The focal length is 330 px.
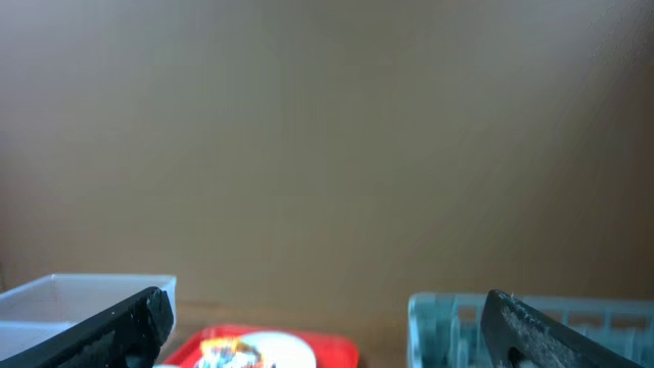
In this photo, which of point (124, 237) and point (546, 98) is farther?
point (124, 237)

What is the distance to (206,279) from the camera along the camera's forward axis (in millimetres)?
719

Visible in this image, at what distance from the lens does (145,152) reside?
2.274ft

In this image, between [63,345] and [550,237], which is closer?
[63,345]

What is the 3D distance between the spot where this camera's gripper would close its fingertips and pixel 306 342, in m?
0.530

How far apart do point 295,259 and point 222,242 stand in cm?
16.2

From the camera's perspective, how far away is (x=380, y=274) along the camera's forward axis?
634mm

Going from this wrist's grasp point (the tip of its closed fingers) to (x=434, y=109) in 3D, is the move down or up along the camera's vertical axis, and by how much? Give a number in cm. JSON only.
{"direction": "up", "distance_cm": 16.0}

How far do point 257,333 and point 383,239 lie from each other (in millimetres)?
284

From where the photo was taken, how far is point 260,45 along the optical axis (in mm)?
605

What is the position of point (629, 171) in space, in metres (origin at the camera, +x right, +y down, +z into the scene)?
(0.490, -0.018, 0.525)

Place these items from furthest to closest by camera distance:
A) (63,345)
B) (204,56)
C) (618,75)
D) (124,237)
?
1. (124,237)
2. (204,56)
3. (618,75)
4. (63,345)

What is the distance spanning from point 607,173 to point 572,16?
0.253 meters

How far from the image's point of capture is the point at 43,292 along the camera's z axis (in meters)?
0.677

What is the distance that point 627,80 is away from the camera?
506 mm

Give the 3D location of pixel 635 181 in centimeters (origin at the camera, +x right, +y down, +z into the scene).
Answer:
(49.9, -0.2, 52.6)

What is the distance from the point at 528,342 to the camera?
7.4cm

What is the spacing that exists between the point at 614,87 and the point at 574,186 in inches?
6.39

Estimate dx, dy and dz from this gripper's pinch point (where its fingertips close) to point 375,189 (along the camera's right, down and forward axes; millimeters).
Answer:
(95, -22, 518)

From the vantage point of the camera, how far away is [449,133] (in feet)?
1.873

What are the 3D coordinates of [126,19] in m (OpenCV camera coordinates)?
(-0.389, -0.320, 0.646)

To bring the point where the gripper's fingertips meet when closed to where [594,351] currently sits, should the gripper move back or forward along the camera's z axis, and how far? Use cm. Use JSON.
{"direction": "back", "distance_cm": 3.4}

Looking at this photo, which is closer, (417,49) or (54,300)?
(417,49)

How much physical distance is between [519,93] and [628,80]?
0.153m

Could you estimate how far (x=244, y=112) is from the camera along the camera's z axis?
63.5cm

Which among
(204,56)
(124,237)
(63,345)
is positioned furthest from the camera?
(124,237)

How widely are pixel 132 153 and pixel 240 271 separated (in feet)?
1.113
